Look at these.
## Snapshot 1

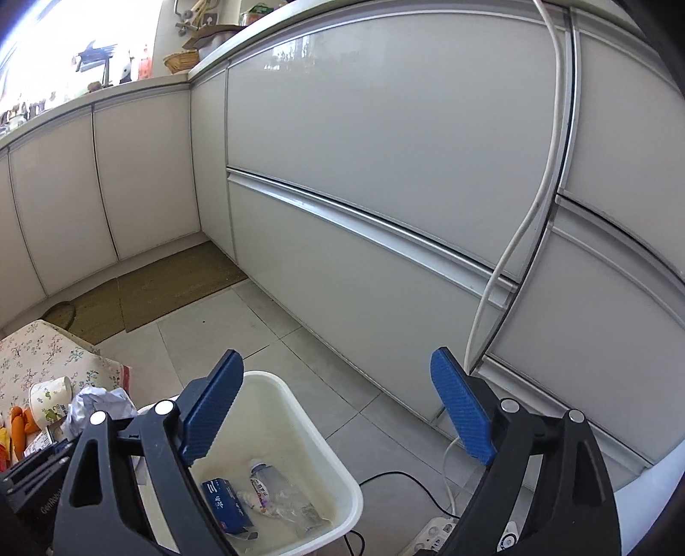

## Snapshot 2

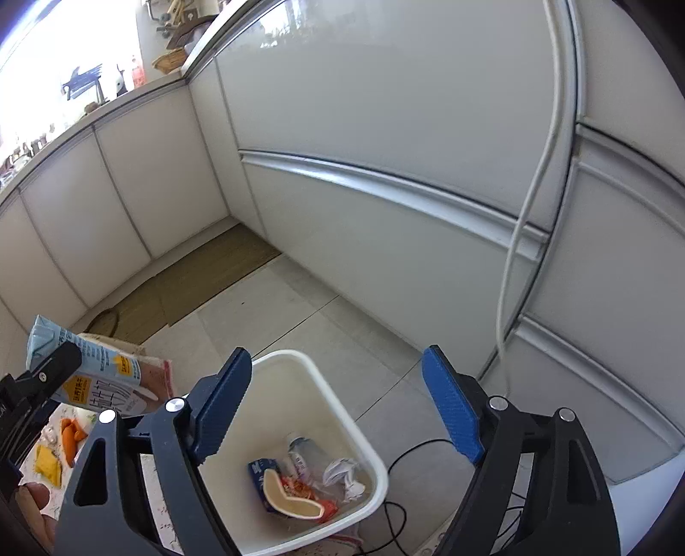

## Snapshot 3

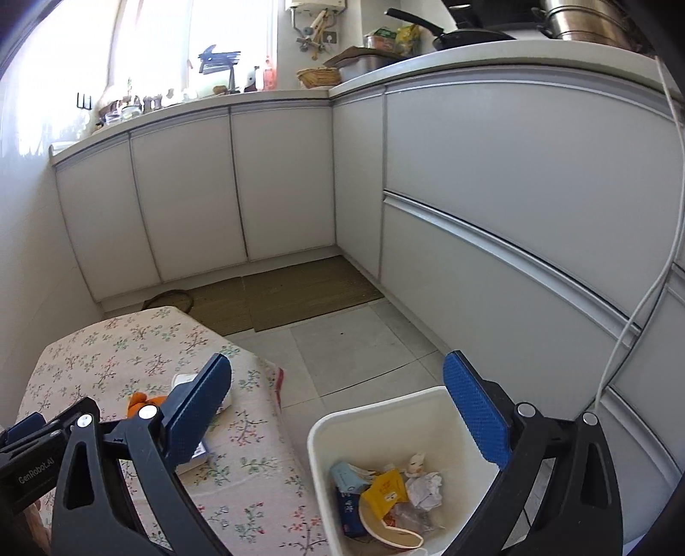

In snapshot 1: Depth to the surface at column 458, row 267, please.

29.4 centimetres

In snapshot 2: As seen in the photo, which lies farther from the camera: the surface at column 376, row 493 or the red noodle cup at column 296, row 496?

the red noodle cup at column 296, row 496

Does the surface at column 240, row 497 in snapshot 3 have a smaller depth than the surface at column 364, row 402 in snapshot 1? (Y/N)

Y

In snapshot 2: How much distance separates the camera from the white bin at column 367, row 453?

21.4 centimetres

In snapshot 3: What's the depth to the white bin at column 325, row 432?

29.7 centimetres

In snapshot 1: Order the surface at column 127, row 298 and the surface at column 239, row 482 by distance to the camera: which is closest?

the surface at column 239, row 482

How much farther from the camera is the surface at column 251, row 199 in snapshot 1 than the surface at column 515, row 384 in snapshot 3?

17.1 centimetres

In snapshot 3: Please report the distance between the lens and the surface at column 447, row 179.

50.0 centimetres

